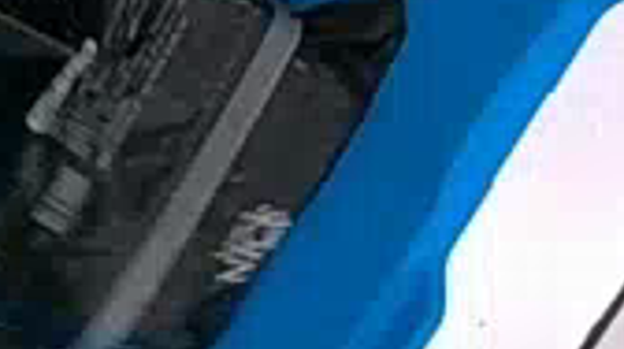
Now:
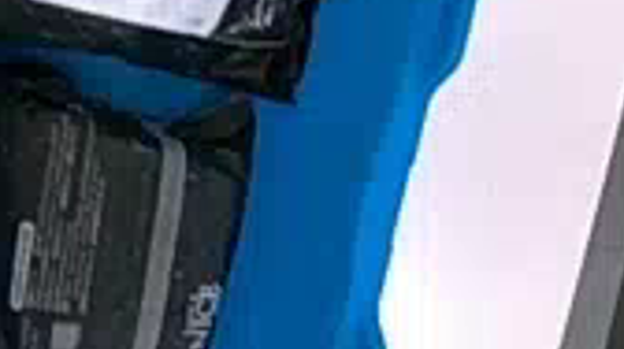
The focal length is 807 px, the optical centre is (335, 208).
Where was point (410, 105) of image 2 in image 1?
[573, 20]
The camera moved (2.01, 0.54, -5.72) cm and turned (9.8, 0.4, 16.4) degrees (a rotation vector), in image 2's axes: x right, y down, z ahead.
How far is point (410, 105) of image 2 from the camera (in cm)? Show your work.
Match in image 1: (573, 20)
Lens distortion: small
With the camera's turn undone = (573, 20) rotated by (-9.8, -0.4, -16.4) degrees = (518, 103)
Shift in x = 518 − 410 = 108 px
Pixels from centre = 518 − 335 = 183 px
Depth = (focal length × move right − pixels from centre × move ahead) ÷ shift = (807 × 2.01 − 183 × (-5.72)) ÷ 108 = (1622.07 − (-1046.76)) ÷ 108 = 2668.83 ÷ 108 = 24.7 cm
